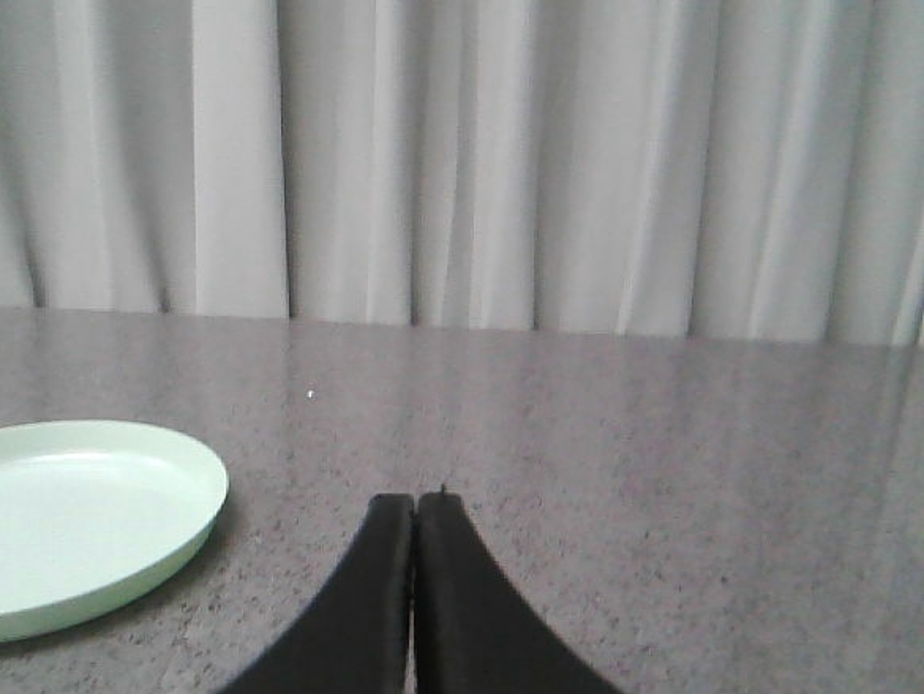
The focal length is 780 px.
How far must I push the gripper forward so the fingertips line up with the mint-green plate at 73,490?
The mint-green plate at 73,490: 27.7 centimeters.

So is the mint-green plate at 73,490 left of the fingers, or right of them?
My answer: left.

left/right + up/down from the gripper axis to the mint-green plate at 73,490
Move the gripper 18.6 centimeters to the left and 15.5 centimeters down.

